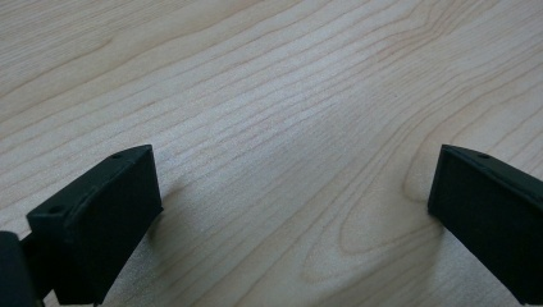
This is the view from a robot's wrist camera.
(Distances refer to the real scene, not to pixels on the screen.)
Input: Quick check: how far is the point at (427, 244) from the point at (228, 160)?
Output: 0.074 m
Input: The point at (100, 42) and the point at (228, 160): which is further from the camera?
Output: The point at (100, 42)
Input: Distance of the point at (286, 140) from the lens?
Output: 0.106 m
Input: what's the real distance the point at (54, 41) to the point at (286, 140)
Output: 0.117 m
Input: Would the point at (427, 244) be more than 0.04 m from the camera in this shot?
Output: Yes
Input: How far does the point at (54, 41) lie from the point of view of this shot?
Output: 0.127 m
Input: Distance from the point at (332, 229) to the point at (382, 42)?
Output: 0.089 m
